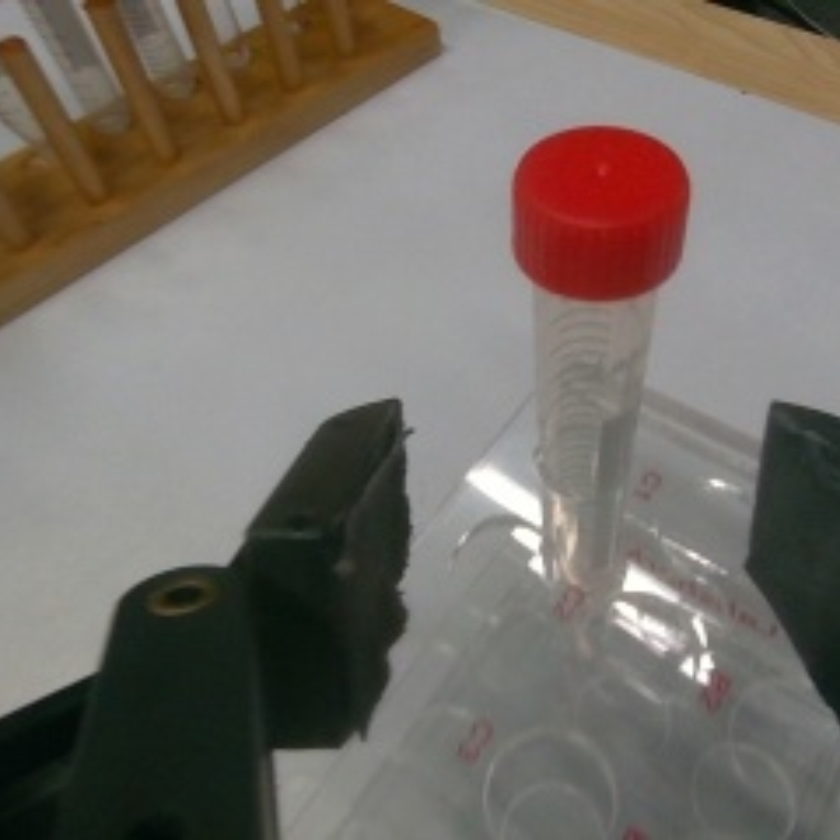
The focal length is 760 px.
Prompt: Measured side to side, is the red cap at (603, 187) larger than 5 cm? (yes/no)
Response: no

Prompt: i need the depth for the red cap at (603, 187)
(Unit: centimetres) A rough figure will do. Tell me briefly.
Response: In camera coordinates, the red cap at (603, 187) has a depth of 9 cm.

